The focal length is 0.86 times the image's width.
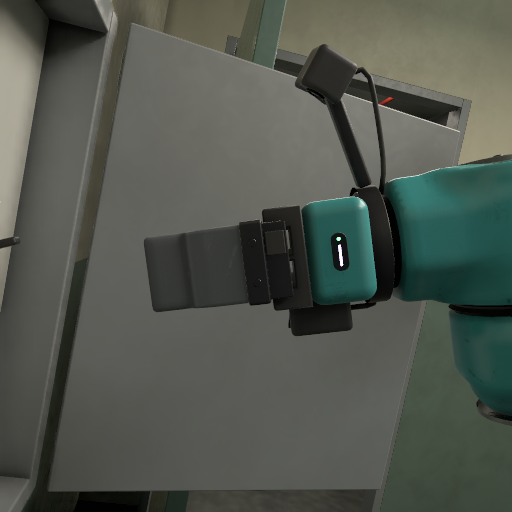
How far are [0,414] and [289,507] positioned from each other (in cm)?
214.0

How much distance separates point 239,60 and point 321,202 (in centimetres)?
37.4

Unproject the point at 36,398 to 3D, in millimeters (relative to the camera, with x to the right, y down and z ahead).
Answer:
(-246, 160, 497)

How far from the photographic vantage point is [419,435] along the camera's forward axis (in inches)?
81.25

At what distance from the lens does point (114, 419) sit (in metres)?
0.54

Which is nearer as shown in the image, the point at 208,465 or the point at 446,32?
the point at 208,465

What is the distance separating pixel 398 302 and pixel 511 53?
6.165 ft

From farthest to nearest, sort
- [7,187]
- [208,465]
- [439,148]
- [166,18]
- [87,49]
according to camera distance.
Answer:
[166,18] > [439,148] > [208,465] > [87,49] > [7,187]

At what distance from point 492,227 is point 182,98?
0.39 meters

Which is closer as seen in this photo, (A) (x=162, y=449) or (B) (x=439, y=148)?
(A) (x=162, y=449)

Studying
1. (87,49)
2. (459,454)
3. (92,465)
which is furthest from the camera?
(459,454)

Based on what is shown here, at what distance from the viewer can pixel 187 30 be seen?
5.772 ft

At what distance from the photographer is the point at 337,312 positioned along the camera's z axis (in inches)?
10.03

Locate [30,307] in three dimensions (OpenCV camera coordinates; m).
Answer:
(-0.248, 0.057, 0.488)

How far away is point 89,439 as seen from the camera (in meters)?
0.53

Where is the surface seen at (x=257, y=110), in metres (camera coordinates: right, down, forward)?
(0.002, -0.179, 0.546)

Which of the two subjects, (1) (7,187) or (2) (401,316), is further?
(2) (401,316)

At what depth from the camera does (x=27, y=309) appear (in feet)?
1.60

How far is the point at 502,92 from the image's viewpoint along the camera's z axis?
1.97 metres

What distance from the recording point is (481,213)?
22.7 cm

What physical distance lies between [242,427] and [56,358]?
0.825ft

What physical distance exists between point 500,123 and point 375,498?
71.05 inches

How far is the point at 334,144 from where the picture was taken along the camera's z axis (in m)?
0.58
